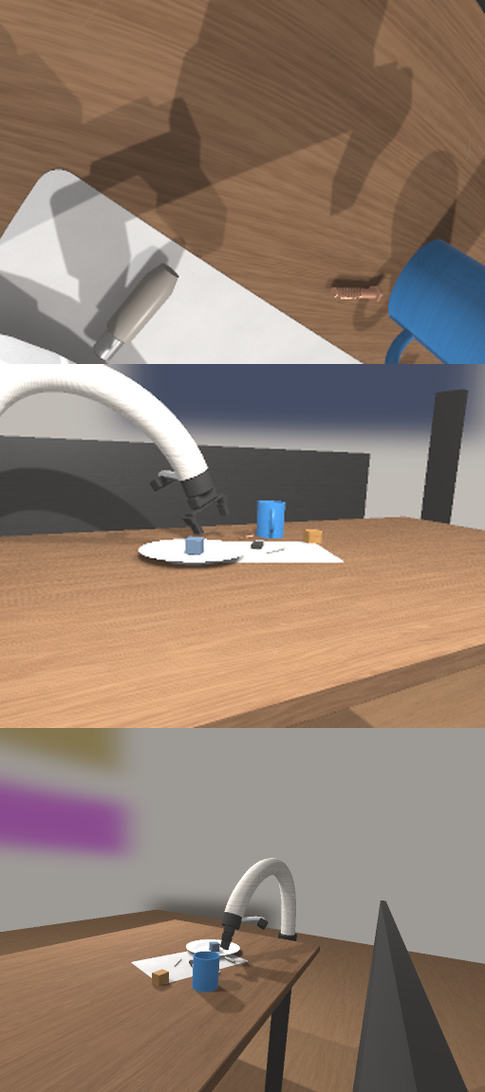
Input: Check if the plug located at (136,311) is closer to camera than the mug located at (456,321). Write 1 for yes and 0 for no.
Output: 1
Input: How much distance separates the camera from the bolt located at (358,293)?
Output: 20.0 cm
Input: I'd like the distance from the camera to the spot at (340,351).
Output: 22.6 cm
